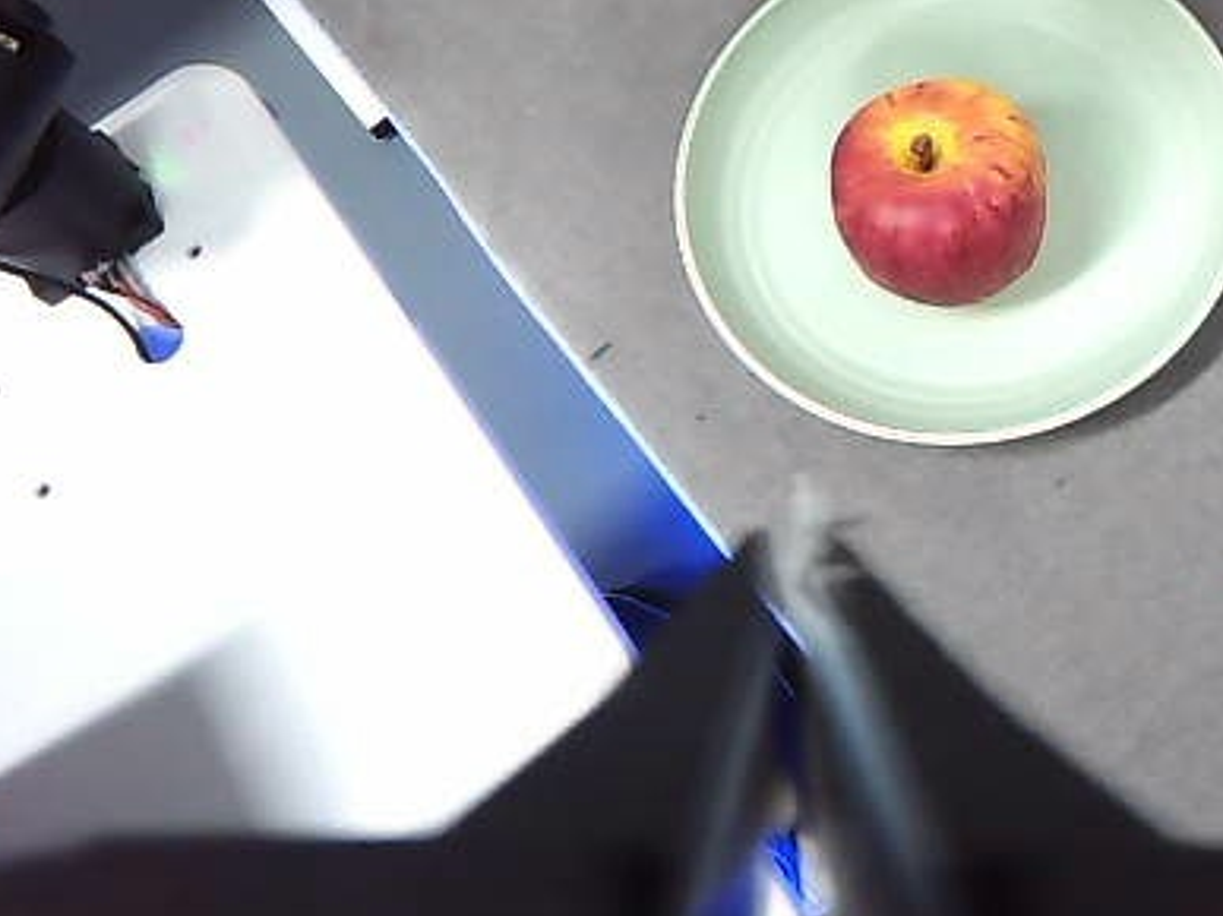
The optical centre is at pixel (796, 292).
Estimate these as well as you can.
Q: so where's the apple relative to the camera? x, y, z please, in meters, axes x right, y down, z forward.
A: (0.044, -0.038, 0.449)
